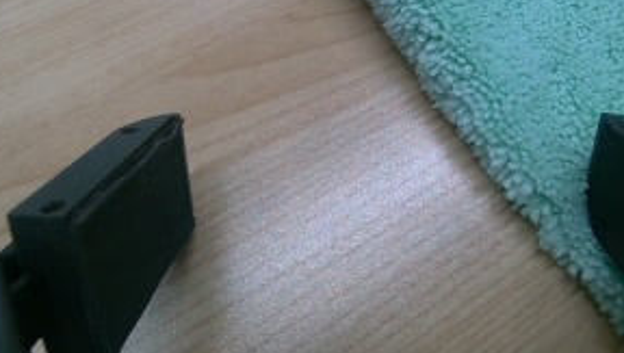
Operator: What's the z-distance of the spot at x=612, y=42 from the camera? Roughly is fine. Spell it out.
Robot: ten centimetres
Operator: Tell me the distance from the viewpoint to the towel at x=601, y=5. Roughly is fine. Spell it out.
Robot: ten centimetres
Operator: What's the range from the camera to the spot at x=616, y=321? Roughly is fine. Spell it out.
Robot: eight centimetres
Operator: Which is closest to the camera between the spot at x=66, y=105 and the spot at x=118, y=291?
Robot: the spot at x=118, y=291
